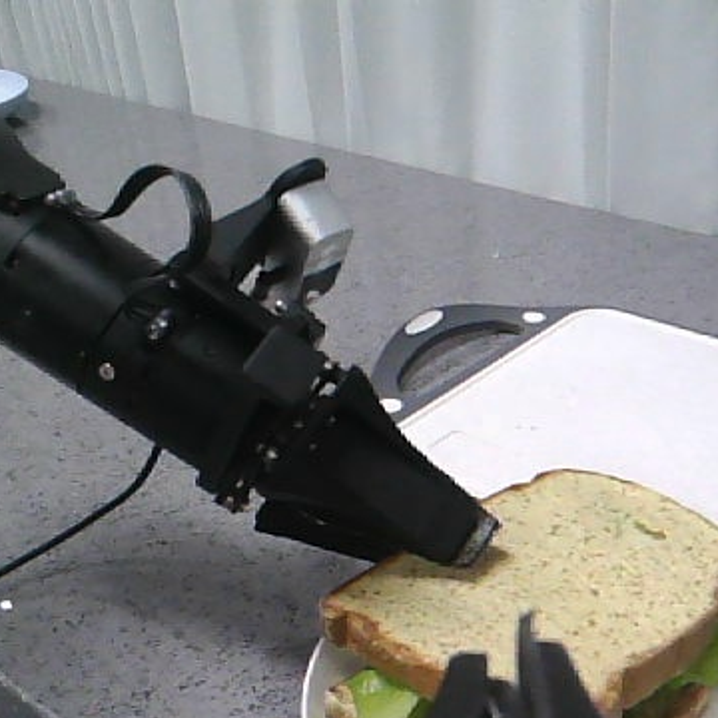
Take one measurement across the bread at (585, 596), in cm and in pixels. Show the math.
Real span ≈ 13.0 cm
Edge pixels: (378, 565), (717, 616)
Span in the image = sqrt((717 - 378)^2 + (616 - 565)^2) = 343 px
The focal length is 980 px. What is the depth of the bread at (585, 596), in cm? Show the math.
Distance = focal length * real span / span in the image = 980 * 13.0 / 343 = 37.1 cm
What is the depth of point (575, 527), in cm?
39.6
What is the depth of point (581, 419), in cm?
56.9
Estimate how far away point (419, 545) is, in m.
0.363
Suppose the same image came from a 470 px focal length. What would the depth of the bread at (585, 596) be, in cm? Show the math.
Distance = focal length * real span / span in the image = 470 * 13.0 / 343 = 17.8 cm
